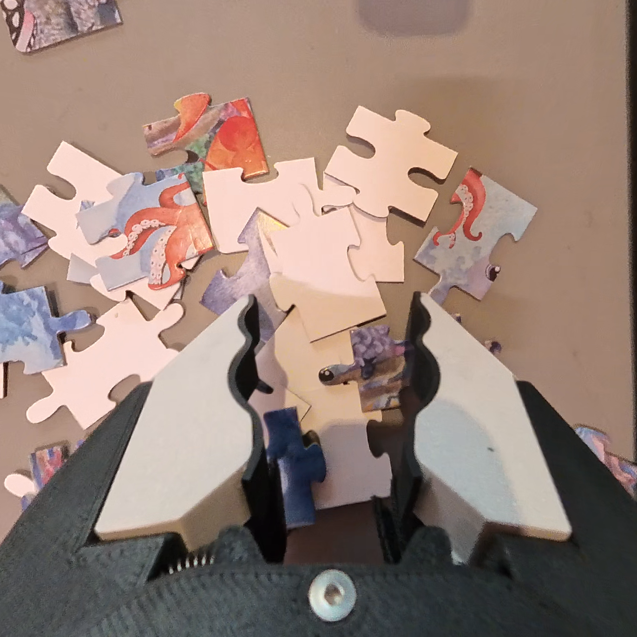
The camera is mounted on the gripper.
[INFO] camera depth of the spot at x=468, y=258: 15.7 centimetres
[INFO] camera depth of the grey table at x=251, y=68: 16.9 centimetres
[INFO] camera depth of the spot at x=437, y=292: 15.7 centimetres
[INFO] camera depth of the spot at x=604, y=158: 15.8 centimetres
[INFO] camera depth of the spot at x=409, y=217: 15.9 centimetres
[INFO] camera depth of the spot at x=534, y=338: 15.3 centimetres
